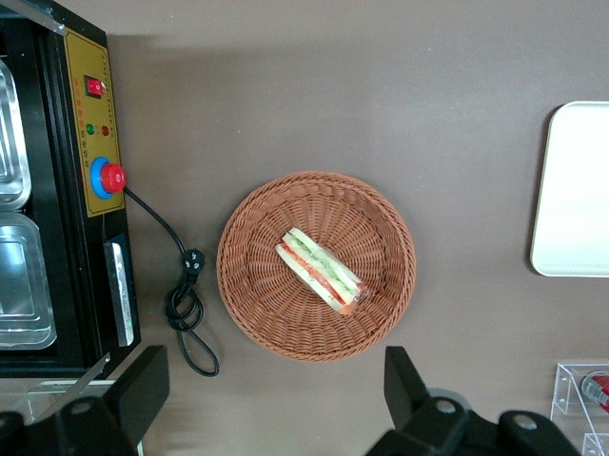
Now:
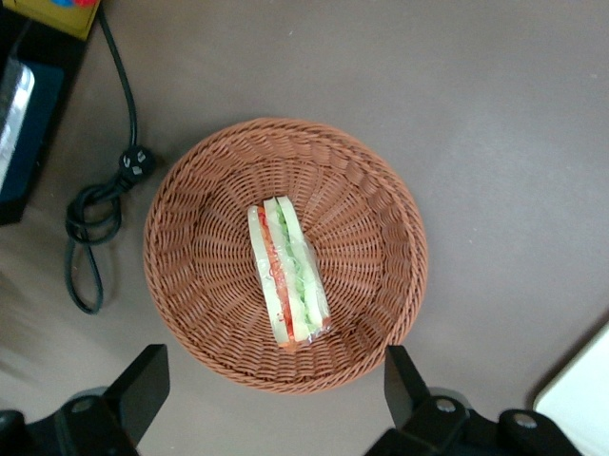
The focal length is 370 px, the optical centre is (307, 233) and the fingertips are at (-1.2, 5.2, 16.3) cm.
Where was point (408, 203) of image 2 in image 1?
[366, 188]
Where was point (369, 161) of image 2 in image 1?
[328, 178]
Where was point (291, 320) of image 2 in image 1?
[338, 295]
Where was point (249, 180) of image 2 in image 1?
[265, 230]
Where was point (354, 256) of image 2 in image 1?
[356, 238]
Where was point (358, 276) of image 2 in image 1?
[366, 249]
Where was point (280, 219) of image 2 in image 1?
[298, 243]
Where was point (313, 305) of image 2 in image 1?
[346, 279]
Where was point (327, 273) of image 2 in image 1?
[346, 258]
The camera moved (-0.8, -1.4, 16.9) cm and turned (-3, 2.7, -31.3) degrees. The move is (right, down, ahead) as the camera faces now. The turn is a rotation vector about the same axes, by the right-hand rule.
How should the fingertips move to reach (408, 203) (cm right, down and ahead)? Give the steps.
Same point in image 1: (366, 188)
Lens distortion: small
Without the rotation = (366, 188) rotated by (3, -2.7, 31.3) degrees = (369, 202)
Disparity in x = 369 - 408 = -39 px
Pixels from centre = 369 - 307 = 62 px
Depth = (focal length * move right - pixels from centre * move ahead) / disparity = (370 * (-0.8) - 62 * 16.9) / (-39) = (-296 - 1047.8) / (-39) = -1343.8 / (-39) = 34.5 cm
Right of the camera = (x - centre x) * depth / focal length = (408 - 307) * 34.5 / 370 = 9.4 cm
Down from the camera = (y - centre y) * depth / focal length = (203 - 233) * 34.5 / 370 = -2.8 cm
Offset = (right, down, depth) - fingertips = (9.4, -2.8, 34.5) - (-1.2, 5.2, 16.3) = (10.6, -8.0, 18.2) cm
If I closed now, would that point be between the fingertips? no
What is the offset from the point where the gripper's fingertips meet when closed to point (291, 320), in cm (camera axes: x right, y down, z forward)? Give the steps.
Same point in image 1: (338, 295)
Lens distortion: small
Without the rotation = (338, 295) rotated by (3, -2.7, 31.3) degrees = (290, 279)
Disparity in y = 279 - 320 = -41 px
Pixels from centre = 279 - 233 = 46 px
Depth = (focal length * move down - pixels from centre * move ahead) / disparity = (370 * (-1.4) - 46 * 16.9) / (-41) = (-518 - 777.4) / (-41) = -1295.4 / (-41) = 31.6 cm
Right of the camera = (x - centre x) * depth / focal length = (291 - 307) * 31.6 / 370 = -1.4 cm
Down from the camera = (y - centre y) * depth / focal length = (320 - 233) * 31.6 / 370 = 7.4 cm
Offset = (right, down, depth) - fingertips = (-1.4, 7.4, 31.6) - (-1.2, 5.2, 16.3) = (-0.2, 2.2, 15.3) cm
If I closed now, would that point be between the fingertips? no
